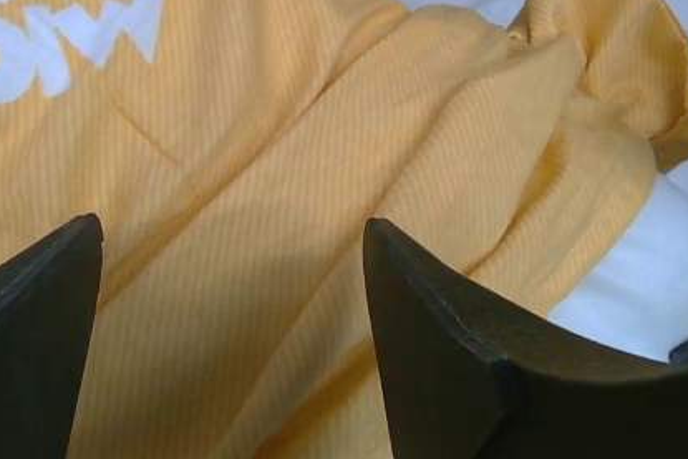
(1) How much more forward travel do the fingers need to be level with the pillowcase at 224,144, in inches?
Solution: I'd say 1.4 in.
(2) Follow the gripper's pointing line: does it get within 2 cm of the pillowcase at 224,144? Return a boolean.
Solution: True
